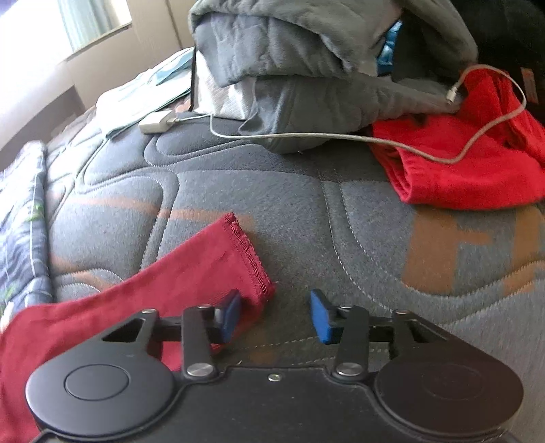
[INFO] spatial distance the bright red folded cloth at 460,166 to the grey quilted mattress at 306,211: 6.5 inches
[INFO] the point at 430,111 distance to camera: 10.0 inches
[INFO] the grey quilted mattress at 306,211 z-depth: 8.8 inches
